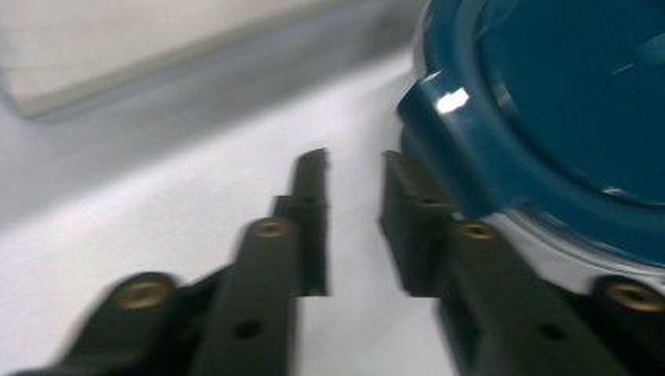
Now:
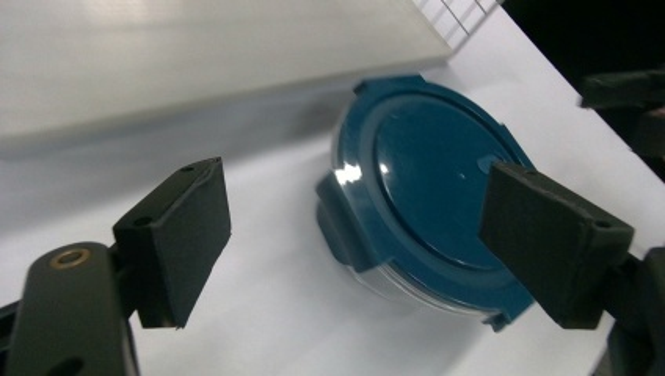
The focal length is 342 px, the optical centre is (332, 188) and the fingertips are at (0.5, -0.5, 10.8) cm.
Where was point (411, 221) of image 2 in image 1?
[544, 139]
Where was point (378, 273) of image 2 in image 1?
[496, 219]
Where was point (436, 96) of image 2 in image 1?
out of view
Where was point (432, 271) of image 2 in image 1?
[584, 213]
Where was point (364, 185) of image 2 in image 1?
[468, 97]
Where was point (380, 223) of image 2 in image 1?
[496, 146]
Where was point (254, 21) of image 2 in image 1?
out of view
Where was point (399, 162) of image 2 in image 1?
[516, 58]
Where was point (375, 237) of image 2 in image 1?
[491, 168]
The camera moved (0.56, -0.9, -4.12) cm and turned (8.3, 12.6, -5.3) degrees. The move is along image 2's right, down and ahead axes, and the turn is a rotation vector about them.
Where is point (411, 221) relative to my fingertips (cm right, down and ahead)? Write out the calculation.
Same point in image 1: (544, 139)
Lens distortion: small
Without the rotation = (544, 139) rotated by (-8.3, -12.6, 5.3) degrees = (451, 206)
Shift in x = 451 − 411 = 40 px
Pixels from centre = 451 − 332 = 119 px
Depth = (focal length × move right − pixels from centre × move ahead) ÷ shift = (342 × 0.56 − 119 × (-4.12)) ÷ 40 = (191.52 − (-490.28)) ÷ 40 = 681.8 ÷ 40 = 17.0 cm
Right of the camera = (x − centre x) × depth ÷ focal length = (411 − 332) × 17.0 ÷ 342 = 3.9 cm
Down from the camera = (y − centre y) × depth ÷ focal length = (221 − 188) × 17.0 ÷ 342 = 1.6 cm
Offset = (right, down, depth) − fingertips = (3.9, 1.6, 17.0) − (0.5, -0.5, 10.8) = (3.4, 2.1, 6.2) cm
Between the fingers? no
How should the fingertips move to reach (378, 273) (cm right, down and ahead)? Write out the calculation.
Same point in image 1: (496, 219)
Lens distortion: small
Without the rotation = (496, 219) rotated by (-8.3, -12.6, 5.3) degrees = (408, 277)
Shift in x = 408 − 378 = 30 px
Pixels from centre = 408 − 332 = 76 px
Depth = (focal length × move right − pixels from centre × move ahead) ÷ shift = (342 × 0.56 − 76 × (-4.12)) ÷ 30 = (191.52 − (-313.12)) ÷ 30 = 504.64 ÷ 30 = 16.8 cm
Right of the camera = (x − centre x) × depth ÷ focal length = (378 − 332) × 16.8 ÷ 342 = 2.3 cm
Down from the camera = (y − centre y) × depth ÷ focal length = (273 − 188) × 16.8 ÷ 342 = 4.2 cm
Offset = (right, down, depth) − fingertips = (2.3, 4.2, 16.8) − (0.5, -0.5, 10.8) = (1.8, 4.7, 6.0) cm
Between the fingers? no
